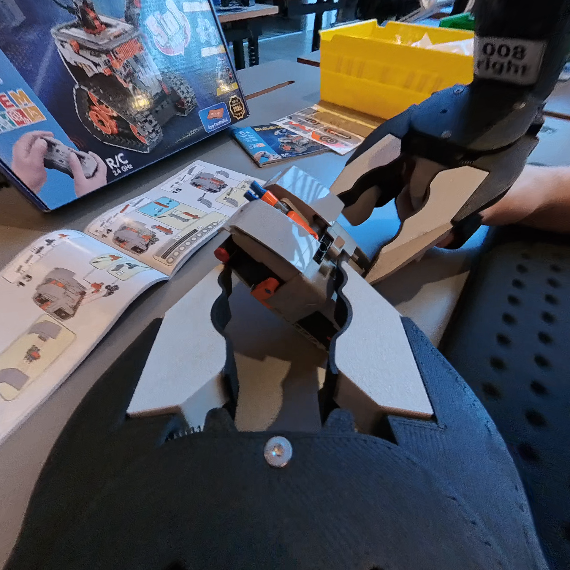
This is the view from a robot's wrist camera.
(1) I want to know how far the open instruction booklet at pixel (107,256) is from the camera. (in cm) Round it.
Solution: About 22 centimeters from the camera.
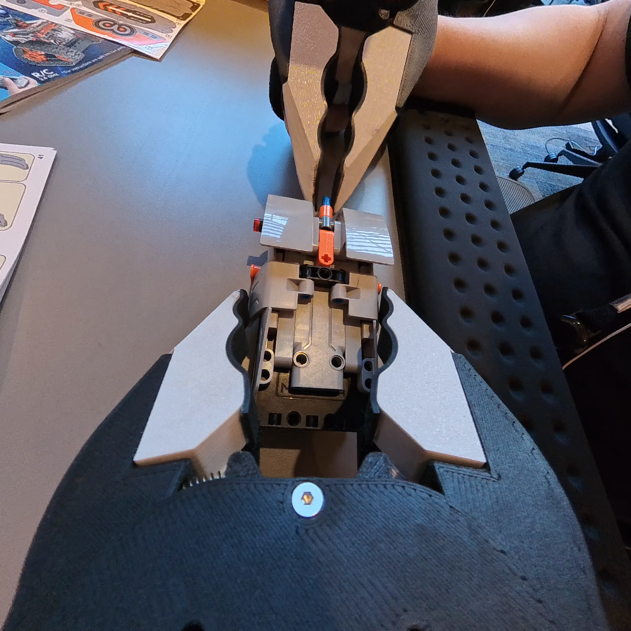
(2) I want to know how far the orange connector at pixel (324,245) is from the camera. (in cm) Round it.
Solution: About 13 centimeters from the camera.
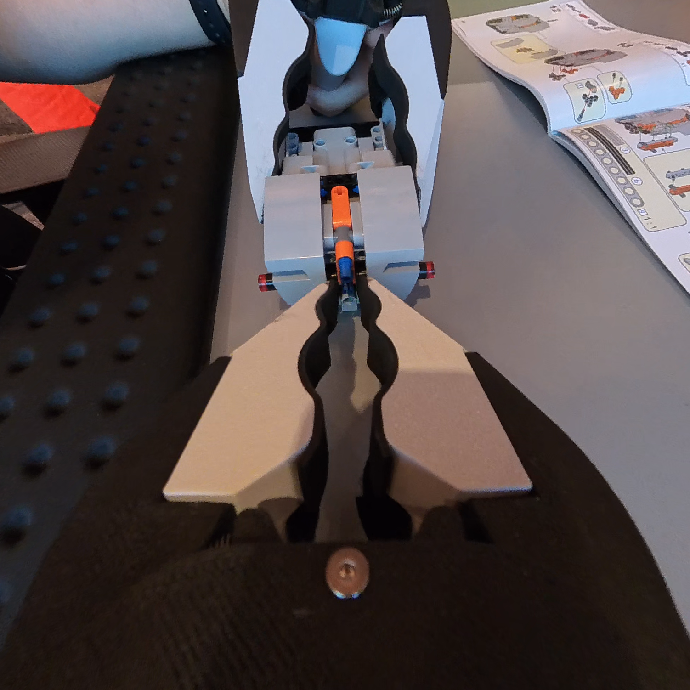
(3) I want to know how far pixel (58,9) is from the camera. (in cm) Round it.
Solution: About 25 centimeters from the camera.
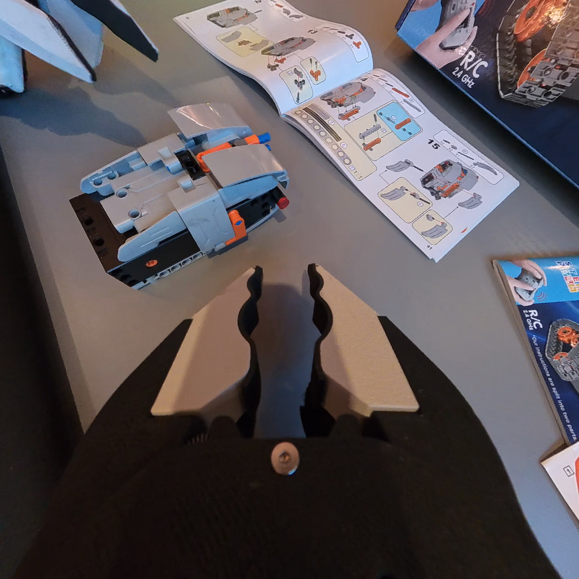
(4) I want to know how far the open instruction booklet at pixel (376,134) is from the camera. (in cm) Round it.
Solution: About 22 centimeters from the camera.
